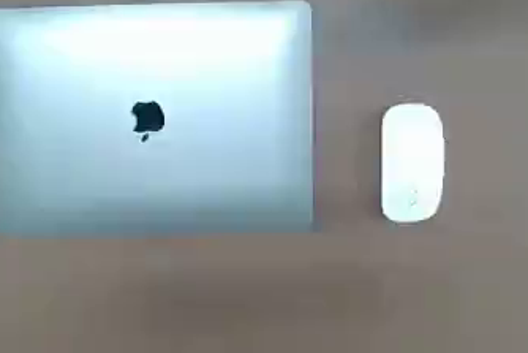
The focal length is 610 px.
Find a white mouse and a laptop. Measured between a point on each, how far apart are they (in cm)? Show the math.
White mouse: pixel (413, 165), depth ≈ 57.4 cm
Laptop: pixel (143, 119), depth ≈ 57.0 cm
Difference in the image plane ≈ 25.7 cm
Depth difference = 57.4 - 57.0 = 0.4 cm
Distance = √(difference in the image plane² + depth difference²) = √(25.7² + 0.4²) = 25.7 cm
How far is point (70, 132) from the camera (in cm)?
57.1
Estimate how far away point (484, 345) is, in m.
0.620
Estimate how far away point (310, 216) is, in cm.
58.9
